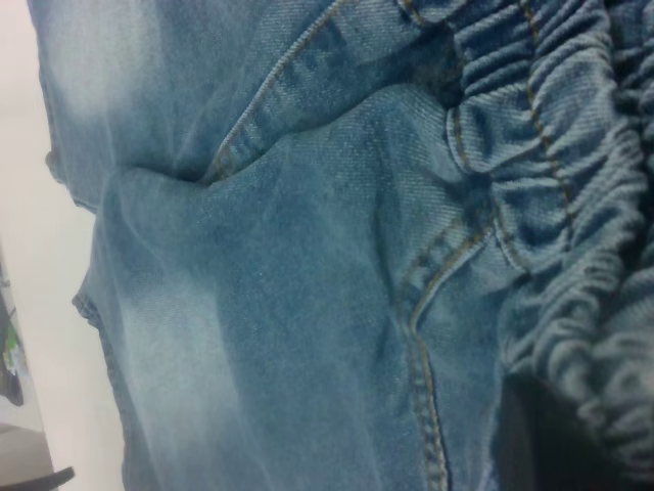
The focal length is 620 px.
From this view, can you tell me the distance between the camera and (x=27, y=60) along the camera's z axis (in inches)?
23.29

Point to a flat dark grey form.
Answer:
(32, 479)

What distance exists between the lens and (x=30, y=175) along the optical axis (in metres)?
0.674

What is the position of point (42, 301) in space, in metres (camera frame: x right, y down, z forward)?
(-0.331, 0.059, 0.742)

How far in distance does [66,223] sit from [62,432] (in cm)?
33.7

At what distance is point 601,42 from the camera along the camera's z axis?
135 mm

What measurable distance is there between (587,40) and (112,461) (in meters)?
0.599

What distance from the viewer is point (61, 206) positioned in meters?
0.589

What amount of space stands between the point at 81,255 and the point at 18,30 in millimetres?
226

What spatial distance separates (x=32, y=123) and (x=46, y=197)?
7.4 cm

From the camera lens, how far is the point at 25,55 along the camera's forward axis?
59.5 centimetres

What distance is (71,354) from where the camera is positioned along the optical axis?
0.673m

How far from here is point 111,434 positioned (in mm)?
597

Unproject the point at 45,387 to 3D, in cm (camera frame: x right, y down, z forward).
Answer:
(-36.6, 18.0, 83.1)

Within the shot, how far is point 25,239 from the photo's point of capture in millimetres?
760
